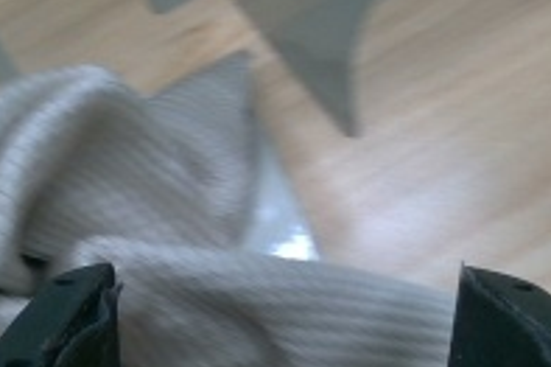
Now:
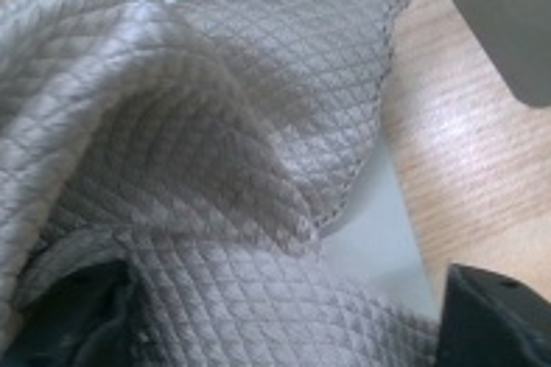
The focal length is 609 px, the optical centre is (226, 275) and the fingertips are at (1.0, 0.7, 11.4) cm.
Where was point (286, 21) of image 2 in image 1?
[184, 120]
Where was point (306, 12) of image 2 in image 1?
[194, 113]
